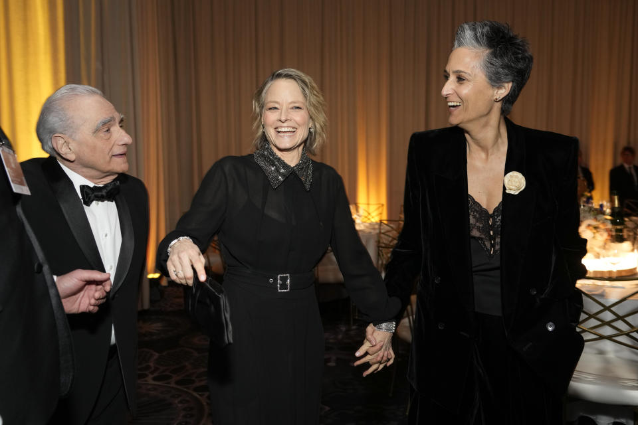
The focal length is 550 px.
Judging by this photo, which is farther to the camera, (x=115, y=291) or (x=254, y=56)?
(x=254, y=56)

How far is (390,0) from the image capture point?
9.19 metres

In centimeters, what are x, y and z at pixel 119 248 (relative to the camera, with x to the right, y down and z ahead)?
(-75, 13, 209)

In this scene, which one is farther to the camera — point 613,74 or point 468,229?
point 613,74

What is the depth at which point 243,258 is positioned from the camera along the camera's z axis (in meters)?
2.00

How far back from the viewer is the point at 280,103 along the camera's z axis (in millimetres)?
2037

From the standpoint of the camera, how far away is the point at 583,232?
3.49 metres

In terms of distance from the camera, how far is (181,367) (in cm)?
439

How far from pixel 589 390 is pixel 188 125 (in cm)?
659

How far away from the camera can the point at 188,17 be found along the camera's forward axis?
25.7ft

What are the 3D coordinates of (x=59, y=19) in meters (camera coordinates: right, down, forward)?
(-2.19, -1.63, 4.68)

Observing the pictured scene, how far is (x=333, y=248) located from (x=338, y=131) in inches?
276

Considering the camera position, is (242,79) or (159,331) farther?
(242,79)

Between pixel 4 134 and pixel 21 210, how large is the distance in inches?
6.8

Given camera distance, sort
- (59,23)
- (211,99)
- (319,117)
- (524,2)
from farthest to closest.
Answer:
(524,2)
(211,99)
(59,23)
(319,117)

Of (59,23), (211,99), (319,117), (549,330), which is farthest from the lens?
(211,99)

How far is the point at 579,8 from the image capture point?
10.4 m

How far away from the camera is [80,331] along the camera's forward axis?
6.25 feet

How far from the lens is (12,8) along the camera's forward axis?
4246 millimetres

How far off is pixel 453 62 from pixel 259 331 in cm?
114

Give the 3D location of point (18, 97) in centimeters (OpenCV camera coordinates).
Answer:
(-230, -88, 423)

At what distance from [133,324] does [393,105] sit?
7.90m

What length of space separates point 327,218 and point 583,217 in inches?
123
